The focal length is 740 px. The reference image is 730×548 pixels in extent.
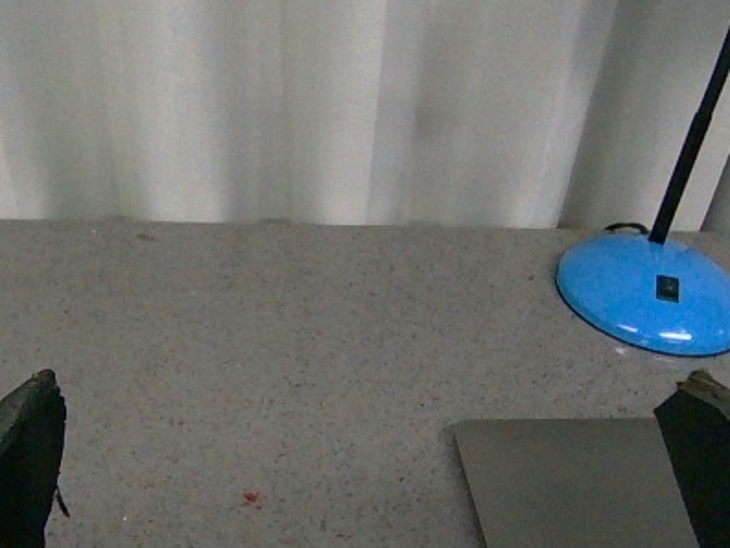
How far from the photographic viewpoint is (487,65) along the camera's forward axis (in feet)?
1.875

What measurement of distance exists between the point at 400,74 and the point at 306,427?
0.278m

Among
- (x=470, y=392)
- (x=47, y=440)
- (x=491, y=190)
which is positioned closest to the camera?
(x=47, y=440)

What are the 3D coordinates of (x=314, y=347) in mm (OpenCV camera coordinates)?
(-34, 49, 493)

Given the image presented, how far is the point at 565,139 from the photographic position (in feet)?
1.989

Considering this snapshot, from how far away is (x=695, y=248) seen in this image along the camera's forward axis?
64.8cm

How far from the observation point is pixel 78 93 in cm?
55.5

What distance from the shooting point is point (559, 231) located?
652 mm

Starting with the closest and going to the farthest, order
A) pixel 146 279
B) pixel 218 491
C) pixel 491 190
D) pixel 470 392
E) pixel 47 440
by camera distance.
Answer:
pixel 47 440 → pixel 218 491 → pixel 470 392 → pixel 146 279 → pixel 491 190

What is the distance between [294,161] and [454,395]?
244 millimetres

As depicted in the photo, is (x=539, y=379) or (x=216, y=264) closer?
(x=539, y=379)

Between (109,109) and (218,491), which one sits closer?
(218,491)

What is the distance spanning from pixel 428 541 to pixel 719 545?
0.302m

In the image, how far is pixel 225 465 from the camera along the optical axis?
0.404 m

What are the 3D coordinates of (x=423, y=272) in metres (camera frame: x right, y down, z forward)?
(0.044, -0.002, 0.580)

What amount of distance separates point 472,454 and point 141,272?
27.9 cm

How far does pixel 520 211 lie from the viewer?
644mm

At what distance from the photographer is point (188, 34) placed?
518 millimetres

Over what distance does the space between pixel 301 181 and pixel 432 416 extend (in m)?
0.248

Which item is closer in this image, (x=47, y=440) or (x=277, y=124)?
(x=47, y=440)

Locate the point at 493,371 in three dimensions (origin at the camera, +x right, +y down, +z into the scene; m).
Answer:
(0.082, 0.063, 0.491)

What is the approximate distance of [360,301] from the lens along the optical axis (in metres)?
0.540

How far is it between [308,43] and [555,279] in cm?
26.3
